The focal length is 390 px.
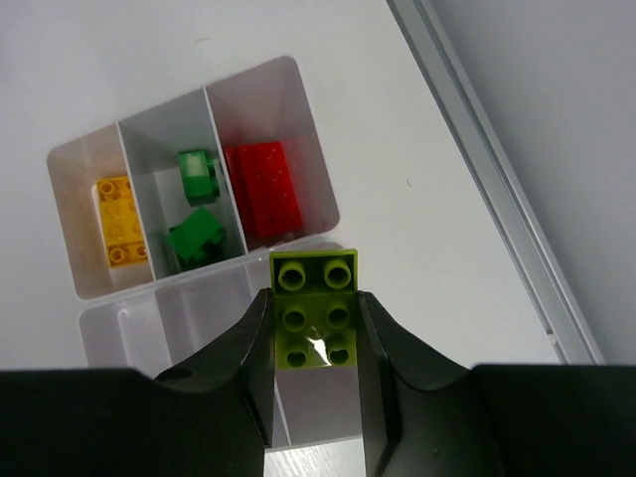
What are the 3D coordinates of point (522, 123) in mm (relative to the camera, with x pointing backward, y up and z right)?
(-355, 109, 180)

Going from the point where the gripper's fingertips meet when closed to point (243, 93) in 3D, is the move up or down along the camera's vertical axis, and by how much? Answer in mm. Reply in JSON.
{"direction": "up", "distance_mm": 106}

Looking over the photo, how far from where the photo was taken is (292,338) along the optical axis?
13.7cm

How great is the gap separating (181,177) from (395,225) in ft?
0.58

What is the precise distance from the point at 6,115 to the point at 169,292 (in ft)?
0.67

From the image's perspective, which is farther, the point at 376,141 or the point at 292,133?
the point at 376,141

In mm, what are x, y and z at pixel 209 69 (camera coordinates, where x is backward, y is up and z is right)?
(-321, 144, -96)

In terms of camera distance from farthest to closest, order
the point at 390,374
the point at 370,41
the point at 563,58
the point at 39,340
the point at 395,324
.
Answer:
the point at 370,41, the point at 563,58, the point at 39,340, the point at 395,324, the point at 390,374

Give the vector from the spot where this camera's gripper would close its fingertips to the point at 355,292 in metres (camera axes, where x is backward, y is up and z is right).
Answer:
(0.012, 0.004, 0.013)

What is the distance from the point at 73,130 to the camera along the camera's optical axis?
292mm

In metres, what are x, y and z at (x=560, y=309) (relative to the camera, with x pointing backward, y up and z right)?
(-0.367, -0.063, 0.223)

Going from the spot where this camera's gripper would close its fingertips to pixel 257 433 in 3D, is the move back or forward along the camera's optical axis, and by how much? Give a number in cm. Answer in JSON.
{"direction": "back", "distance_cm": 7.4}

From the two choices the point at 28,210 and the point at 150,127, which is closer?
the point at 150,127

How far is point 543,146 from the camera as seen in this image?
34.5 cm

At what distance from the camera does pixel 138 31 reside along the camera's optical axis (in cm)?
31.2

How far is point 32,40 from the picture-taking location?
0.962ft

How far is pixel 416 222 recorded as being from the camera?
1.129 feet

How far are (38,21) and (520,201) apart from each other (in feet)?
1.43

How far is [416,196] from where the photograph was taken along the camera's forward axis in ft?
1.14

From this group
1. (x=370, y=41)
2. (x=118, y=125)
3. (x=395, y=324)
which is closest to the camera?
(x=395, y=324)

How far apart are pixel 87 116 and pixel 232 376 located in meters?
0.30

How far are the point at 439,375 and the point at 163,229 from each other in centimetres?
24.0

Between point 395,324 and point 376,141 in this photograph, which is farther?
point 376,141

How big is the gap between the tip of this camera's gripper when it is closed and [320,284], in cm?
1.2

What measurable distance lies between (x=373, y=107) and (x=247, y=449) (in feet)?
1.08

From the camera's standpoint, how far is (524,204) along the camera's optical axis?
376 millimetres

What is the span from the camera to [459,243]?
1.150ft
